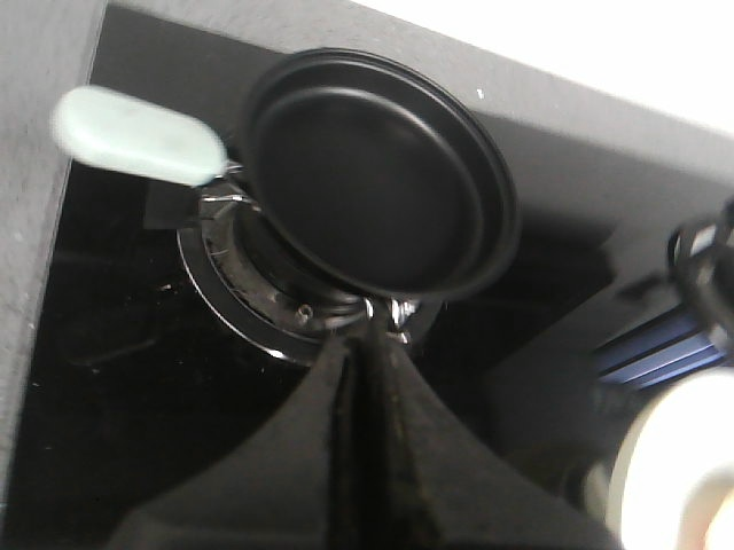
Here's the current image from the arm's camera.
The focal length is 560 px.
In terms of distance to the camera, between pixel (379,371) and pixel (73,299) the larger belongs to pixel (73,299).
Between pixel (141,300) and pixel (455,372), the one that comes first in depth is pixel (141,300).
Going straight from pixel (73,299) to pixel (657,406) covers 31 cm.
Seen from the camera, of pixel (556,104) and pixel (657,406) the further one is pixel (556,104).
